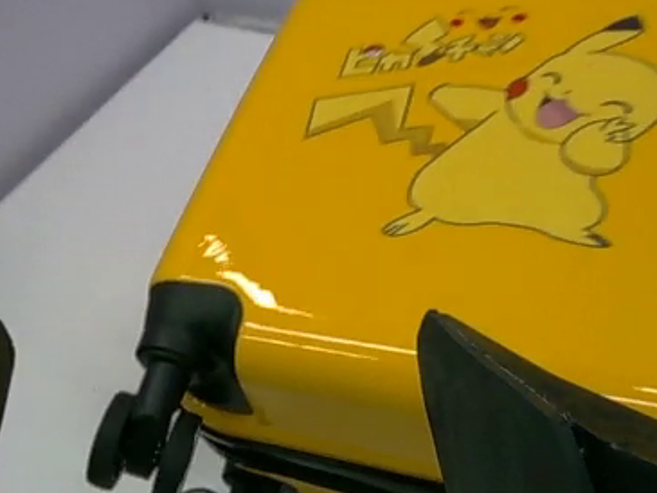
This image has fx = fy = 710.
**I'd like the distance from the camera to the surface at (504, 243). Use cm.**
36.6 cm.

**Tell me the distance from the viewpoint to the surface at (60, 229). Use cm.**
76.1 cm.

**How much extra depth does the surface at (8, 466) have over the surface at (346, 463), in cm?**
16.8 cm.

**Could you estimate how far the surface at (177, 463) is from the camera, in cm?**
37.9 cm.

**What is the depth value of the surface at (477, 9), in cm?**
49.5 cm.

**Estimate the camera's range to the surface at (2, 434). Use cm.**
60.0 cm.

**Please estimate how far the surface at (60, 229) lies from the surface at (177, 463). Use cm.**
45.9 cm.

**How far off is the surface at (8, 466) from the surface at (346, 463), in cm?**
33.5 cm.

